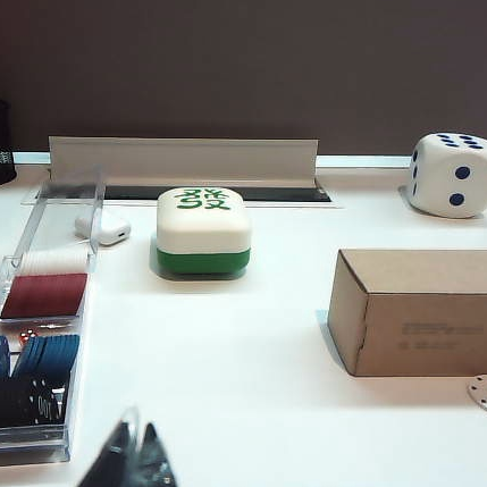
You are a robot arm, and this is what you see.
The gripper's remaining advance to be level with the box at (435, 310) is 20.9cm.
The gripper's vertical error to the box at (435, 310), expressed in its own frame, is 12.5cm down.
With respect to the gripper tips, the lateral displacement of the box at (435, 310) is 17.0cm to the right.
